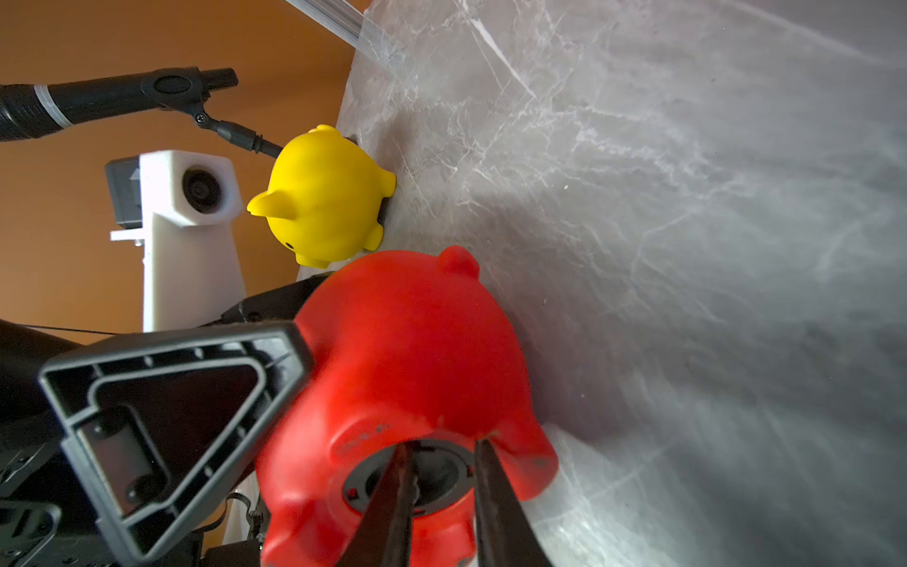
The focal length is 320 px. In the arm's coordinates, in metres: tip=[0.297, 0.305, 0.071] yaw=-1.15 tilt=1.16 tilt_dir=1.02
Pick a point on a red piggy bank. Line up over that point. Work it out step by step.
Red piggy bank: at (420, 373)
Where the gripper would land: (445, 458)
Error right in the picture ≈ 0.008 m (measured in the arm's xy plane; from this camera angle, the point appears left of the landing spot)
Error up in the picture ≈ 0.021 m
Picture right, in the arm's axes = (cos(yaw), sin(yaw)) = (cos(-1.15), sin(-1.15)) = (0.408, -0.913)
Picture up, in the arm's axes = (-sin(yaw), cos(yaw)) = (0.913, 0.408)
Move = error right × picture right + error up × picture up = 0.008 × (0.408, -0.913) + 0.021 × (0.913, 0.408) = (0.022, 0.001) m
Goal = tip + move = (0.297, 0.305) + (0.022, 0.001) = (0.319, 0.306) m
Length of the move = √(0.022² + 0.001²) = 0.022 m
Lined up before moving (within 0.02 m)? 0.022 ≥ 0.02, so no
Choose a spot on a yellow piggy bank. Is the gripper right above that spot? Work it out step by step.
Yellow piggy bank: at (319, 203)
Where the gripper would land: (445, 458)
Error right in the picture ≈ -0.155 m
Error up in the picture ≈ 0.163 m
Picture right, in the arm's axes = (cos(yaw), sin(yaw)) = (cos(-1.15), sin(-1.15)) = (0.408, -0.913)
Picture up, in the arm's axes = (-sin(yaw), cos(yaw)) = (0.913, 0.408)
Move = error right × picture right + error up × picture up = -0.155 × (0.408, -0.913) + 0.163 × (0.913, 0.408) = (0.086, 0.208) m
Goal = tip + move = (0.297, 0.305) + (0.086, 0.208) = (0.383, 0.513) m
Length of the move = √(0.086² + 0.208²) = 0.225 m
Lined up (within 0.02 m)? 0.225 ≥ 0.02, so no
